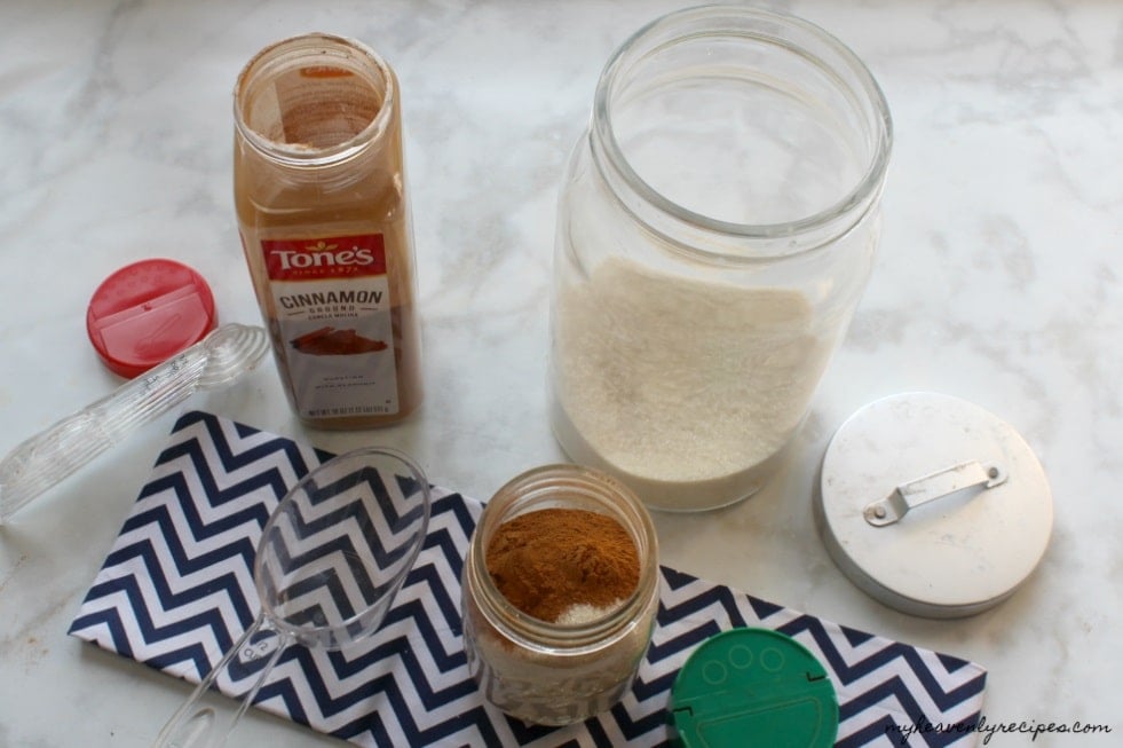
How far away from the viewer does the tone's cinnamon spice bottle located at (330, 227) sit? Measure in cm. roughly 75.5 cm
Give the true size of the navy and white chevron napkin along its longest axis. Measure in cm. roughly 37.7 cm
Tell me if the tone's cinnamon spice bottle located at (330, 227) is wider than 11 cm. no
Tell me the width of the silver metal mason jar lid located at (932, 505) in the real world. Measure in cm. roughly 10.6 cm
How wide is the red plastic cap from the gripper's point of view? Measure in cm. roughly 5.9 cm
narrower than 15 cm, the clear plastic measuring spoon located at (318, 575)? yes
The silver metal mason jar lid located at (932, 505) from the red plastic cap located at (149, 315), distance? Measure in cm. roughly 36.4 cm
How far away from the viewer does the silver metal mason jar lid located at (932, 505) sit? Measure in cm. roughly 85.0 cm
